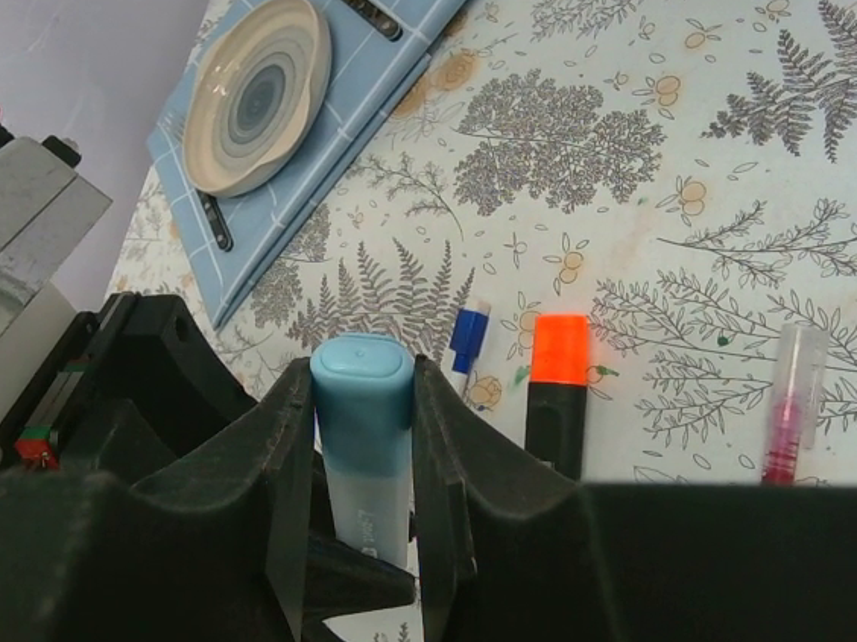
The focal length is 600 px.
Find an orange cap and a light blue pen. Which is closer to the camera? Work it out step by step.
Orange cap: pixel (561, 339), depth ≈ 27.4 cm
Light blue pen: pixel (362, 372), depth ≈ 13.0 cm
Compare the depths: 13.0 < 27.4
Closer to the camera: light blue pen
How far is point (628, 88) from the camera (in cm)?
30.1
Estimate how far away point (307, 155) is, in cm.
46.6
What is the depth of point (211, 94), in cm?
57.7
